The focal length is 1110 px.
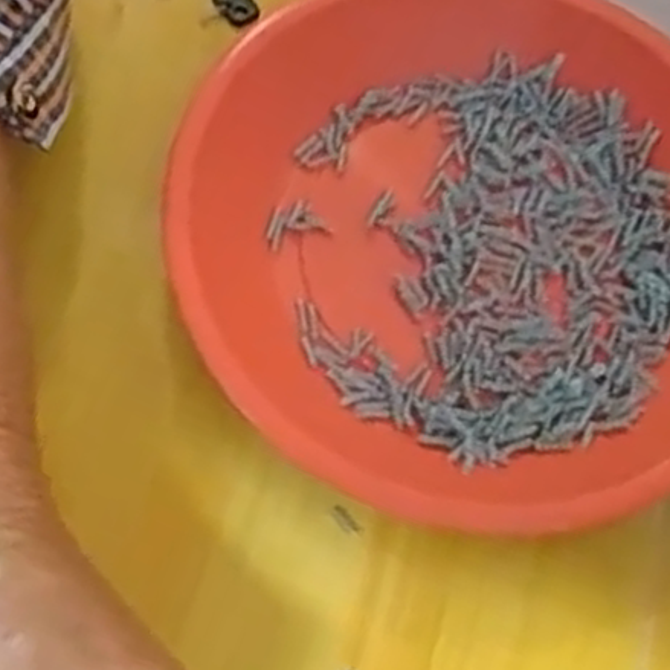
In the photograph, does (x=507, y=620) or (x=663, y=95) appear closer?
(x=507, y=620)

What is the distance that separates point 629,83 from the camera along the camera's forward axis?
0.389 metres

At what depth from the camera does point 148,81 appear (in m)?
0.400

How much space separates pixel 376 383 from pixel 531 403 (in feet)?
0.160

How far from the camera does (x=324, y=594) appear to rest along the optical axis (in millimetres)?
334

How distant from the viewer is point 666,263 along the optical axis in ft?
1.234

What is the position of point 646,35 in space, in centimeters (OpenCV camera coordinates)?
(10.5, -10.2, 38.7)

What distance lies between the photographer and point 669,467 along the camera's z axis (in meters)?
0.334

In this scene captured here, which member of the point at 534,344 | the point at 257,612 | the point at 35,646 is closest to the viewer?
the point at 35,646

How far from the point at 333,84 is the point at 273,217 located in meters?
0.054

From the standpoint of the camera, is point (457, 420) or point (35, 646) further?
point (457, 420)

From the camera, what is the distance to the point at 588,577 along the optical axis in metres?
0.353

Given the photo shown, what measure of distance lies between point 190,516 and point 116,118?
15.2cm

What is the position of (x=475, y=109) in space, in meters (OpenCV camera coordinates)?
(0.049, -0.079, 0.393)

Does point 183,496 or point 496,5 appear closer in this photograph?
point 183,496

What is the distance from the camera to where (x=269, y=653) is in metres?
0.326

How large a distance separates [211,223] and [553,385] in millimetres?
119

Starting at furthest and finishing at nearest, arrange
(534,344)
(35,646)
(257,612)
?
(534,344) → (257,612) → (35,646)

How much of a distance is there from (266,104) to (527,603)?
0.182 m

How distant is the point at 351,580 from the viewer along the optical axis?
13.24 inches

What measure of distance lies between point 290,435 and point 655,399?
0.382 feet

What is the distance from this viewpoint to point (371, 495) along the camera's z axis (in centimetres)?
32.2

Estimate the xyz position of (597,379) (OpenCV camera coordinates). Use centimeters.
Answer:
(8.2, 1.4, 36.2)
